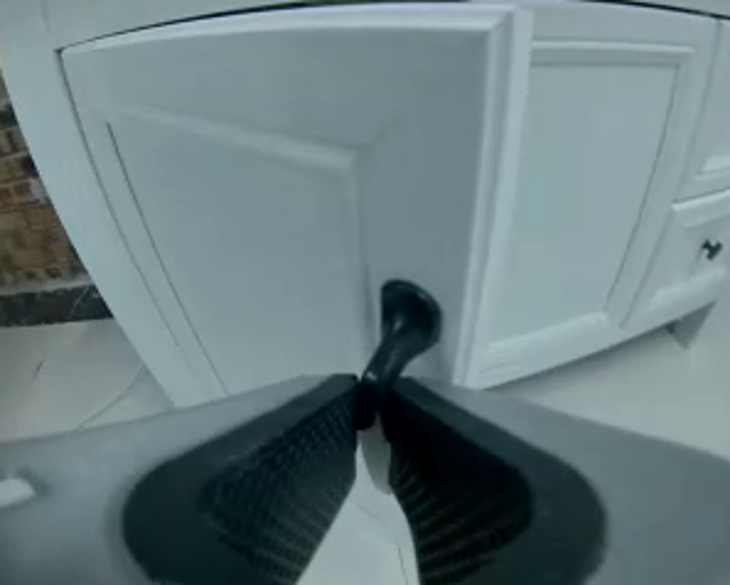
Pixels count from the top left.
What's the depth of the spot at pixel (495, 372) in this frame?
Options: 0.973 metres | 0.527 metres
0.527 metres
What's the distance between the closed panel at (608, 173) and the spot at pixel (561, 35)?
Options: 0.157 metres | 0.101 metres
0.157 metres
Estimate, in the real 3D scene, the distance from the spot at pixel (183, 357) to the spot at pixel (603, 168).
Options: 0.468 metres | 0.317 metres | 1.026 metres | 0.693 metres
0.468 metres
